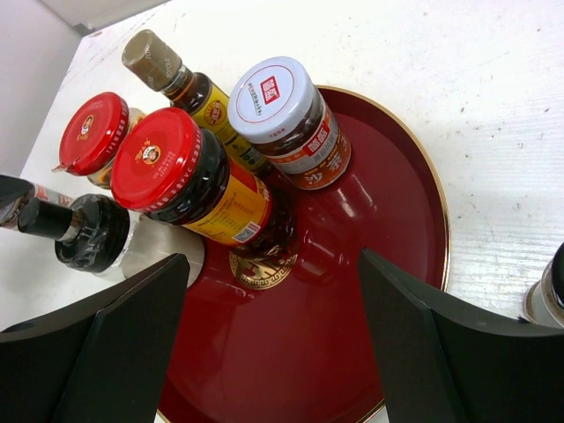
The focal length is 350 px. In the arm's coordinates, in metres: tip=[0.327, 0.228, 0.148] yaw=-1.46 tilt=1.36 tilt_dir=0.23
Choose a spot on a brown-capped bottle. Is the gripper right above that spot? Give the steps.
Brown-capped bottle: at (154, 60)
Spot straight below the gripper: (361, 308)
Offset right in the picture ~ -0.070 m
Offset up in the picture ~ 0.135 m
Picture right, in the arm's axes = (cos(yaw), sin(yaw)) = (cos(-1.46), sin(-1.46)) = (0.111, -0.994)
Picture up, in the arm's axes = (-sin(yaw), cos(yaw)) = (0.994, 0.111)
Move = offset right * picture right + offset up * picture up = -0.070 * (0.111, -0.994) + 0.135 * (0.994, 0.111) = (0.126, 0.085) m
Target = tip + move = (0.327, 0.228) + (0.126, 0.085) = (0.453, 0.313) m
Length of the move = sqrt(0.126**2 + 0.085**2) = 0.152 m
Lined up (within 0.02 m)? 0.152 >= 0.02, so no
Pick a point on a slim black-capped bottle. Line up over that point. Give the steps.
Slim black-capped bottle: at (551, 295)
Spot straight below the gripper: (361, 308)
Offset right in the picture ~ 0.099 m
Offset up in the picture ~ -0.020 m (measured in the arm's xy plane; from this camera angle, the point appears above the landing spot)
Picture right, in the arm's axes = (cos(yaw), sin(yaw)) = (cos(-1.46), sin(-1.46)) = (0.111, -0.994)
Picture up, in the arm's axes = (-sin(yaw), cos(yaw)) = (0.994, 0.111)
Move = offset right * picture right + offset up * picture up = 0.099 * (0.111, -0.994) + (-0.020) * (0.994, 0.111) = (-0.009, -0.101) m
Target = tip + move = (0.327, 0.228) + (-0.009, -0.101) = (0.318, 0.127) m
Length of the move = sqrt((-0.009)**2 + (-0.101)**2) = 0.101 m
Already lined up (within 0.02 m)? 0.101 >= 0.02, so no
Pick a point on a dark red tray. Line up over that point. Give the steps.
Dark red tray: at (308, 361)
Spot straight below the gripper: (361, 308)
Offset right in the picture ~ -0.044 m
Offset up in the picture ~ -0.034 m
Picture right, in the arm's axes = (cos(yaw), sin(yaw)) = (cos(-1.46), sin(-1.46)) = (0.111, -0.994)
Picture up, in the arm's axes = (-sin(yaw), cos(yaw)) = (0.994, 0.111)
Move = offset right * picture right + offset up * picture up = -0.044 * (0.111, -0.994) + (-0.034) * (0.994, 0.111) = (-0.039, 0.040) m
Target = tip + move = (0.327, 0.228) + (-0.039, 0.040) = (0.288, 0.268) m
Length of the move = sqrt((-0.039)**2 + 0.040**2) = 0.056 m
Already lined up (within 0.02 m)? 0.056 >= 0.02, so no
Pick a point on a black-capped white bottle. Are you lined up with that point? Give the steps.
Black-capped white bottle: at (88, 231)
Spot straight below the gripper: (361, 308)
Offset right in the picture ~ -0.155 m
Offset up in the picture ~ 0.049 m
Picture right, in the arm's axes = (cos(yaw), sin(yaw)) = (cos(-1.46), sin(-1.46)) = (0.111, -0.994)
Picture up, in the arm's axes = (-sin(yaw), cos(yaw)) = (0.994, 0.111)
Move = offset right * picture right + offset up * picture up = -0.155 * (0.111, -0.994) + 0.049 * (0.994, 0.111) = (0.032, 0.160) m
Target = tip + move = (0.327, 0.228) + (0.032, 0.160) = (0.359, 0.388) m
Length of the move = sqrt(0.032**2 + 0.160**2) = 0.163 m
Lined up (within 0.02 m)? 0.163 >= 0.02, so no
